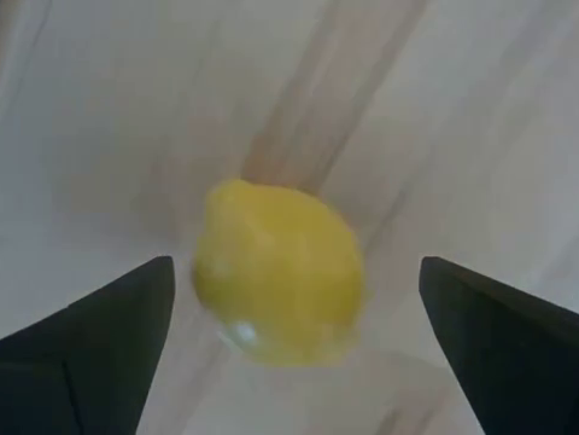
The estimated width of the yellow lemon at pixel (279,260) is 4 cm.
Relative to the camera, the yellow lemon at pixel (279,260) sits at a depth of 9 cm.
